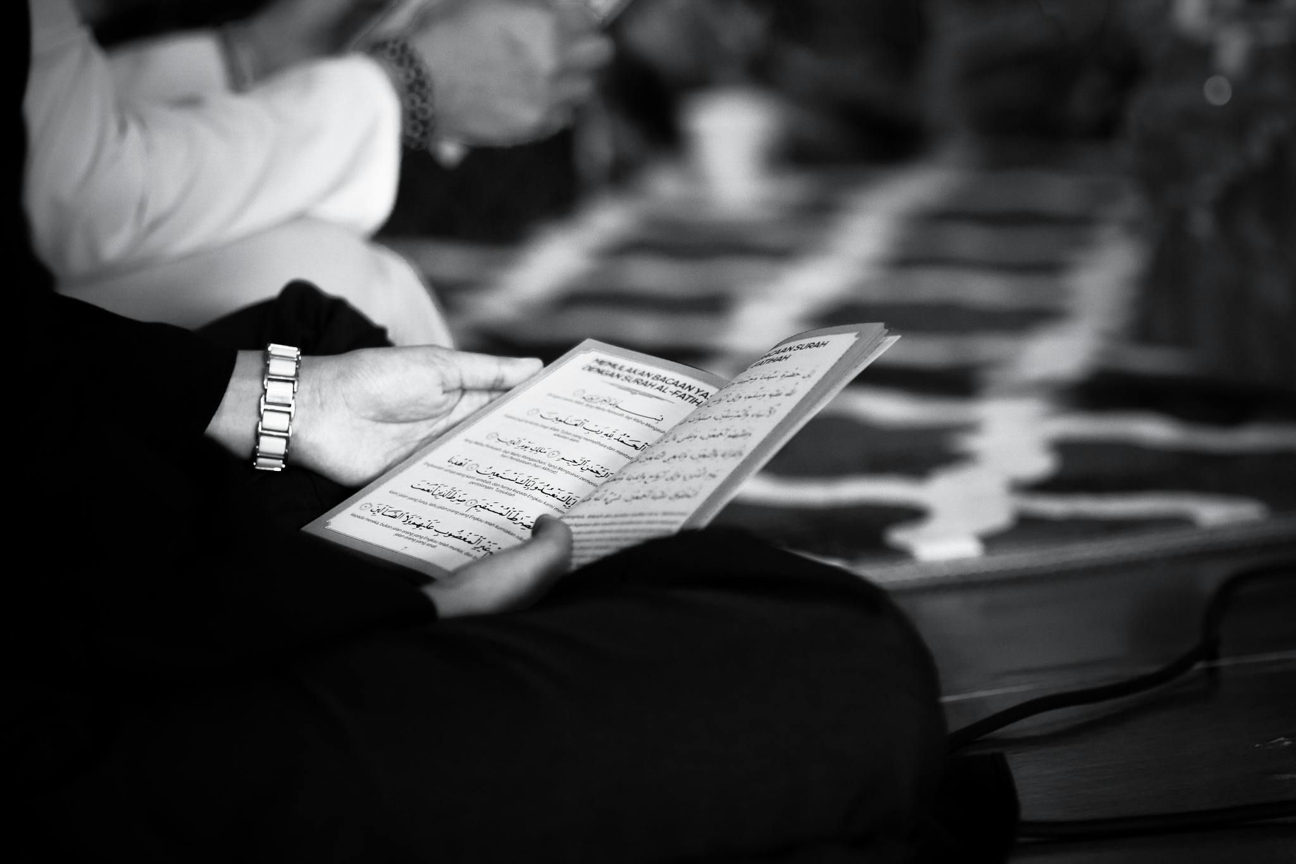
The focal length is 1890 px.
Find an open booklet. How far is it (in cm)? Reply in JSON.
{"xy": [599, 454], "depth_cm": 98.7}
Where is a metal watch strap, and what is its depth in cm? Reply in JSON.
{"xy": [276, 407], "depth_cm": 99.7}
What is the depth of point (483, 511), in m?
0.953
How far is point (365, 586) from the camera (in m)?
0.832
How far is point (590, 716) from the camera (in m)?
0.798
